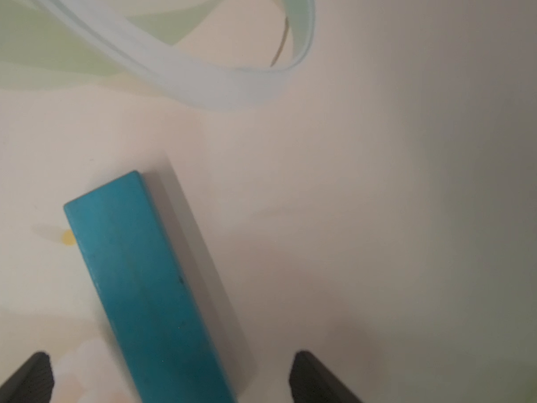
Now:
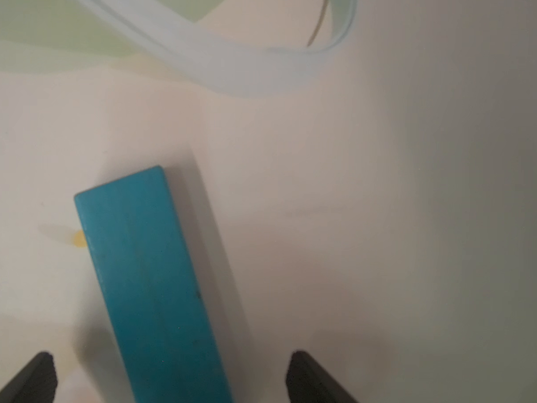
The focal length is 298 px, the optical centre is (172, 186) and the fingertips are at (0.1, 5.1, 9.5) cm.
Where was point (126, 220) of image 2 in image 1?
[110, 220]
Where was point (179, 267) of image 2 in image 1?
[164, 261]
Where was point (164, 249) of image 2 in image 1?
[148, 245]
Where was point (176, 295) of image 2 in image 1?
[158, 287]
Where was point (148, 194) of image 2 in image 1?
[129, 197]
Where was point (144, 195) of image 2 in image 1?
[125, 198]
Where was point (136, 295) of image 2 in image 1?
[125, 289]
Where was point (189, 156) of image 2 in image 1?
[166, 163]
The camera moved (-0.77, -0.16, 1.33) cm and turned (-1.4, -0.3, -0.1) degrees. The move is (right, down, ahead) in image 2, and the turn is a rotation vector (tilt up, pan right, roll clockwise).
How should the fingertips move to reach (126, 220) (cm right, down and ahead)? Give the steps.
Match in image 1: (110, 220)
Lens distortion: small
With the camera's turn undone = (110, 220) rotated by (1.4, 0.3, 0.1) degrees = (112, 213)
Parallax in x = 112 - 126 = -14 px
Pixels from centre = 112 - 172 = -60 px
Depth = (focal length · move right - pixels from centre · move ahead) / parallax = (298 · (-0.77) - (-60) · 1.33) / (-14) = (-229.46 - (-79.8)) / (-14) = -149.66 / (-14) = 10.7 cm
Right of the camera = (x - centre x) · depth / focal length = (126 - 172) · 10.7 / 298 = -1.7 cm
Down from the camera = (y - centre y) · depth / focal length = (220 - 186) · 10.7 / 298 = 1.2 cm
Offset = (right, down, depth) - fingertips = (-1.7, 1.2, 10.7) - (0.1, 5.1, 9.5) = (-1.8, -3.9, 1.2) cm
Between the fingers? no
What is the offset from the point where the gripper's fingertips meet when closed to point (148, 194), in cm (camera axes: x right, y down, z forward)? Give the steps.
Match in image 1: (129, 197)
Lens distortion: small
With the camera's turn undone = (129, 197) rotated by (1.4, 0.3, 0.1) degrees = (131, 190)
Parallax in x = 131 - 148 = -17 px
Pixels from centre = 131 - 172 = -41 px
Depth = (focal length · move right - pixels from centre · move ahead) / parallax = (298 · (-0.77) - (-41) · 1.33) / (-17) = (-229.46 - (-54.53)) / (-17) = -174.93 / (-17) = 10.3 cm
Right of the camera = (x - centre x) · depth / focal length = (148 - 172) · 10.3 / 298 = -0.8 cm
Down from the camera = (y - centre y) · depth / focal length = (194 - 186) · 10.3 / 298 = 0.3 cm
Offset = (right, down, depth) - fingertips = (-0.8, 0.3, 10.3) - (0.1, 5.1, 9.5) = (-0.9, -4.8, 0.8) cm
Between the fingers? no
